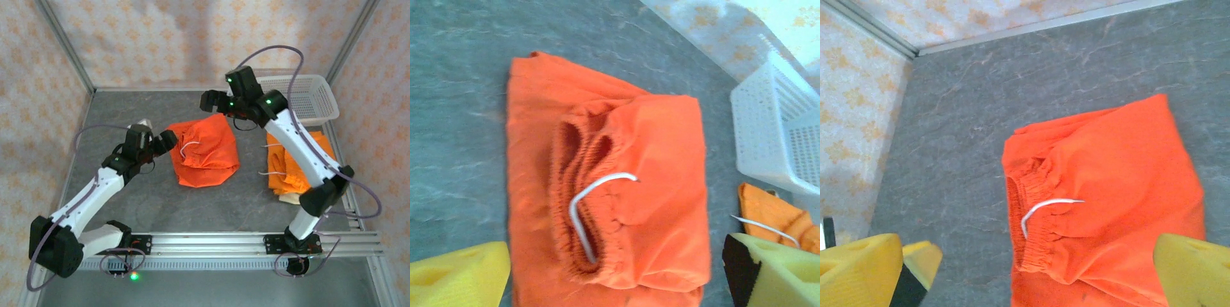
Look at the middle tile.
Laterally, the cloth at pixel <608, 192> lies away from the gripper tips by 0.7 cm to the left.
